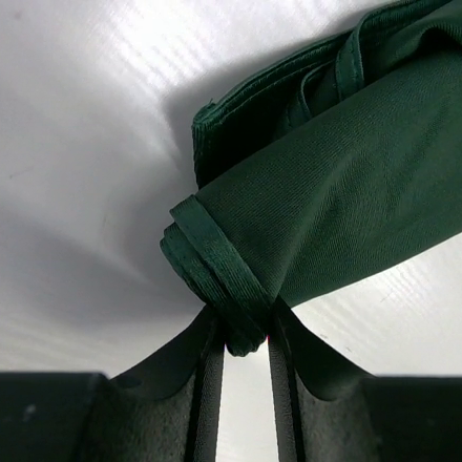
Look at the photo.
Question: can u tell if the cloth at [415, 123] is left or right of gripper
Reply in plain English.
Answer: My answer: right.

